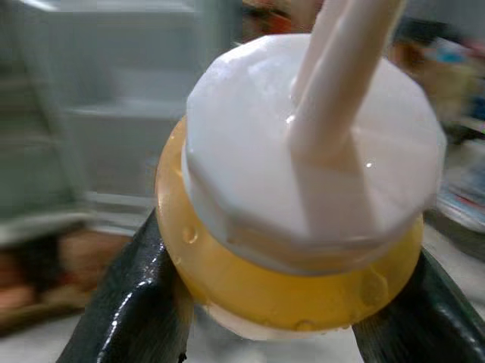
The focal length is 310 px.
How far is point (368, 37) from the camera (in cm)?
5.2
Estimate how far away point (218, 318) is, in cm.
6.4
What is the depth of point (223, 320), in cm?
6.4
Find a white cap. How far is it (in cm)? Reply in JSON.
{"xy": [248, 124], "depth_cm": 5.7}
